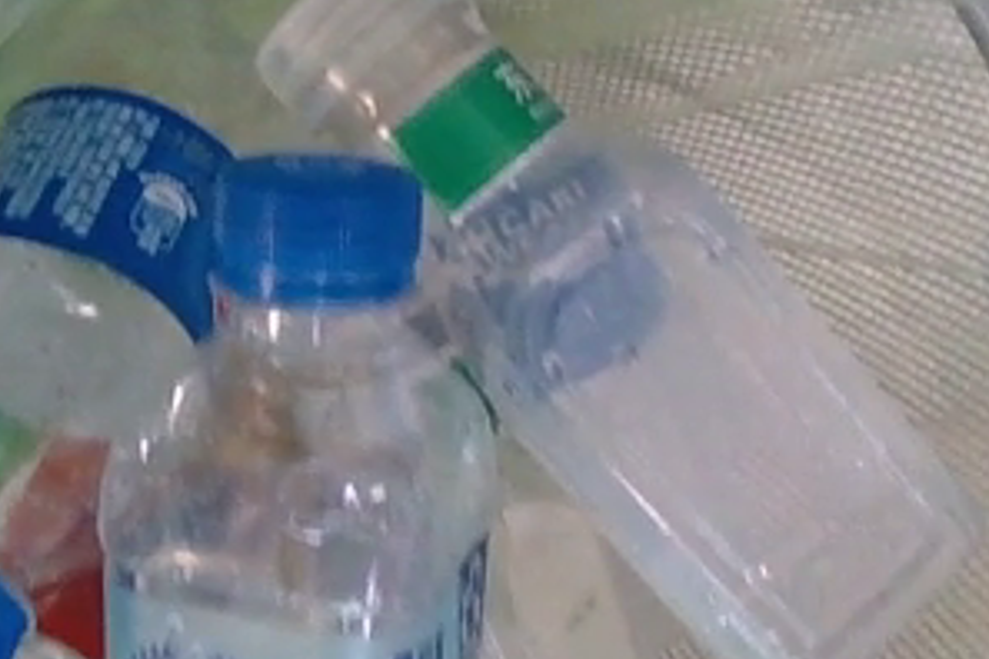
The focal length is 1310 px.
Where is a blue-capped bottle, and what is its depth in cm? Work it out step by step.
Pixel: (294, 527)
Edge pixels: (108, 608), (476, 641)
Apparent size = √((476 − 108)² + (641 − 608)²) = 369 px
Real size ≈ 5.9 cm
Depth = focal length × real size ÷ apparent size = 1310 × 5.9 ÷ 369 = 20.9 cm
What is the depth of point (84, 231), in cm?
22.5
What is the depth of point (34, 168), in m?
0.229
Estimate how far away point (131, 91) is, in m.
0.247
